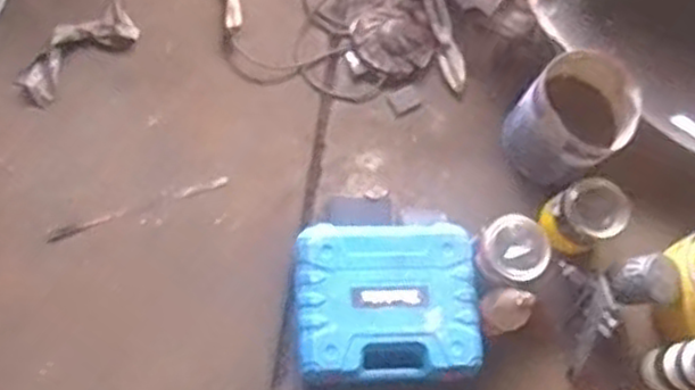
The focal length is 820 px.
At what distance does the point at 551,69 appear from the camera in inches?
51.35

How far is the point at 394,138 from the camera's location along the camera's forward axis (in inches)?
56.37

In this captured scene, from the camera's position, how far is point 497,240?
4.238 ft

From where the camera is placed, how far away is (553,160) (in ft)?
4.349

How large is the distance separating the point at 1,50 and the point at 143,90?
0.244 metres

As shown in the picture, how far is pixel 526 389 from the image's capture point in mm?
1320

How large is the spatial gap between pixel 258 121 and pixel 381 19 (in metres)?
0.284

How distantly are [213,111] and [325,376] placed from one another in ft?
1.562

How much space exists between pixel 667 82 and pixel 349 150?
1.986ft

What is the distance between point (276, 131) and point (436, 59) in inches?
12.17

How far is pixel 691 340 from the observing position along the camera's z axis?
50.06 inches

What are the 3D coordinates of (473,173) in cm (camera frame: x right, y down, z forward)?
(21.5, -3.9, 143.7)

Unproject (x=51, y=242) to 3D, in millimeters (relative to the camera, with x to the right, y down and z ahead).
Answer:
(-480, 77, 1303)

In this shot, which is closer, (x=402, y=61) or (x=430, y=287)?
(x=430, y=287)

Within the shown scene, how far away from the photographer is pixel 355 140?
142.6cm

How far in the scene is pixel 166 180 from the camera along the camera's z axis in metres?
1.345

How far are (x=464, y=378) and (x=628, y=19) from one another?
0.728m

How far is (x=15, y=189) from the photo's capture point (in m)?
1.301

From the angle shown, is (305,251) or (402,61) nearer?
(305,251)

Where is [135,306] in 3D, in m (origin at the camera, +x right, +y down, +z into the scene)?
(-0.343, 0.179, 1.314)
